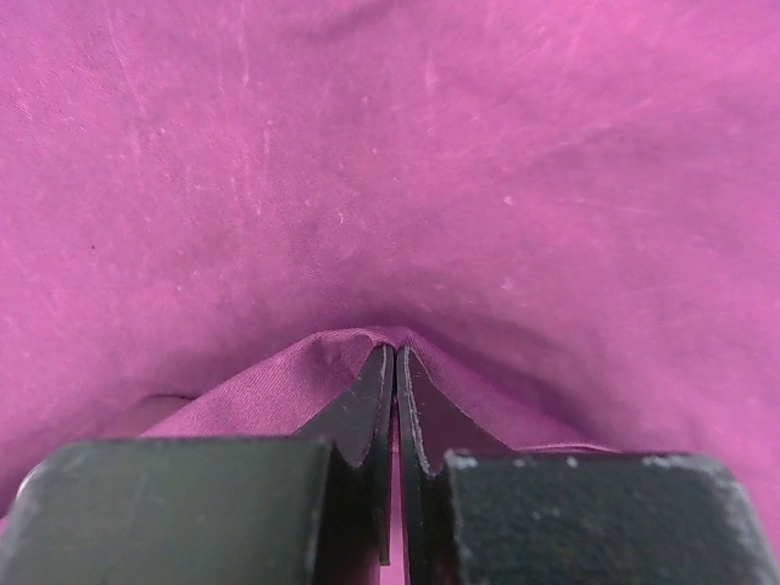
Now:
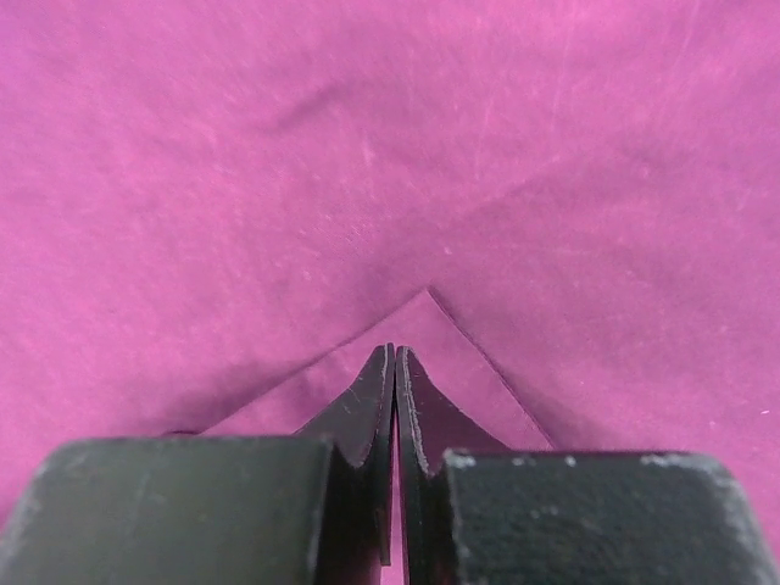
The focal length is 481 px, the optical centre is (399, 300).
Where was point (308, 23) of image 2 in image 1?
out of view
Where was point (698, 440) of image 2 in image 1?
[737, 419]
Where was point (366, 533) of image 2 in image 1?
on the gripper
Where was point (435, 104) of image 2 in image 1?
[518, 25]
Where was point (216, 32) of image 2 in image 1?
out of view
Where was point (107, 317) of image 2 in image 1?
[87, 254]
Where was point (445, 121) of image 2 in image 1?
[526, 47]
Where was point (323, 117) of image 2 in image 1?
[383, 27]
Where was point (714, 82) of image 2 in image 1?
out of view
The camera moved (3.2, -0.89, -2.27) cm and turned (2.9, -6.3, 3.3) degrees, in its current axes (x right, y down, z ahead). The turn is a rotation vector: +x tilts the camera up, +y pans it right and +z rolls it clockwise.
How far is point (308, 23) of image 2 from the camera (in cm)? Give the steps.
Same point in image 1: out of view, so can't triangulate
Depth by eye: about 15.3 cm
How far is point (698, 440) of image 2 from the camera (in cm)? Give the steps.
Same point in image 1: (737, 419)
Lens distortion: small
With the camera's turn undone = (737, 419) rotated by (-2.9, 6.3, -3.3) degrees = (837, 434)
Parallax in x = 837 - 698 = 139 px
Pixels from centre = 837 - 399 = 438 px
Depth = (focal length * move right - pixels from centre * move ahead) / parallax = (481 * 3.2 - 438 * (-2.27)) / 139 = (1539.2 - (-994.26)) / 139 = 2533.46 / 139 = 18.2 cm
